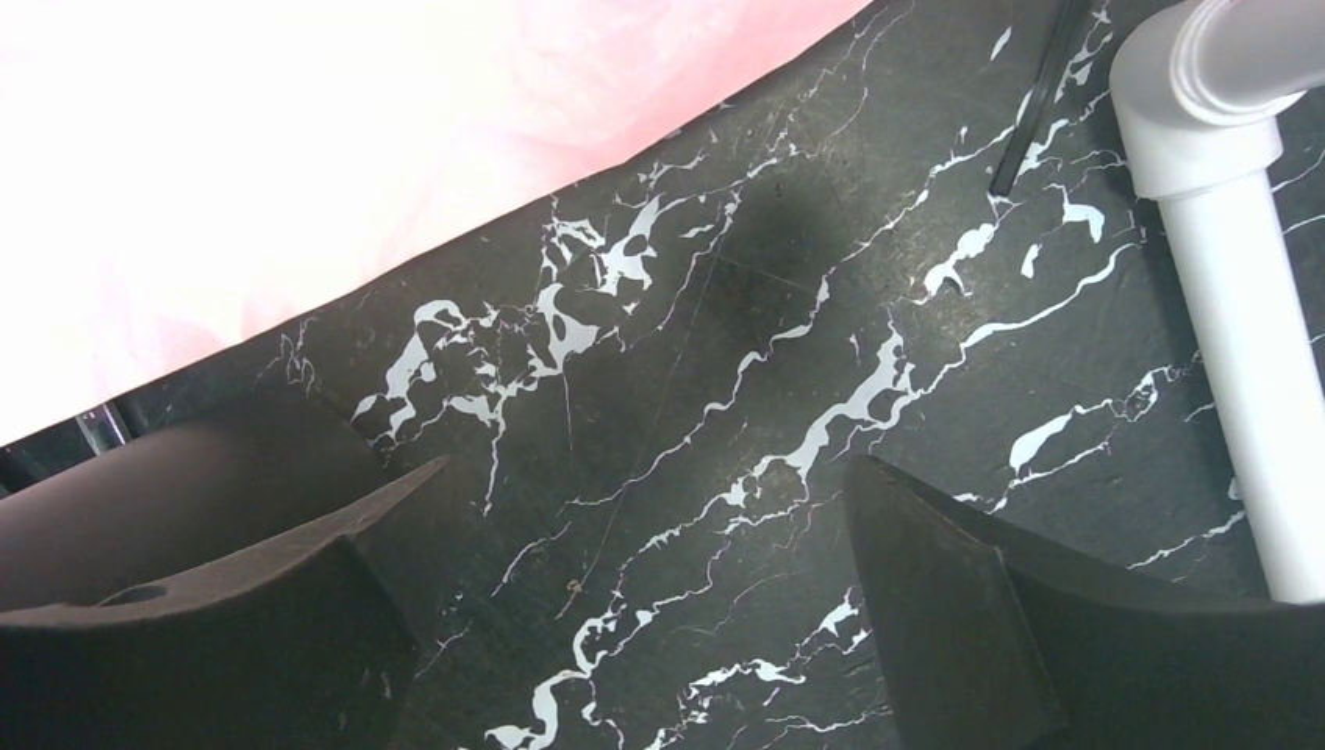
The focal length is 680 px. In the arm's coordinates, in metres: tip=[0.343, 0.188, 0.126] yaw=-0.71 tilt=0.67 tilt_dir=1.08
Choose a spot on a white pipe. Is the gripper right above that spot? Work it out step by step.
White pipe: at (1216, 66)
Where the gripper would land: (689, 365)
Offset right in the picture ≈ 0.131 m
Offset up in the picture ≈ 0.087 m
Picture right, in the arm's axes = (cos(yaw), sin(yaw)) = (cos(-0.71), sin(-0.71)) = (0.758, -0.652)
Picture up, in the arm's axes = (-sin(yaw), cos(yaw)) = (0.652, 0.758)
Move = offset right × picture right + offset up × picture up = 0.131 × (0.758, -0.652) + 0.087 × (0.652, 0.758) = (0.156, -0.019) m
Target = tip + move = (0.343, 0.188) + (0.156, -0.019) = (0.499, 0.169) m
Distance to move = √(0.156² + (-0.019)²) = 0.157 m
Lined up (within 0.02 m)? 0.157 ≥ 0.02, so no
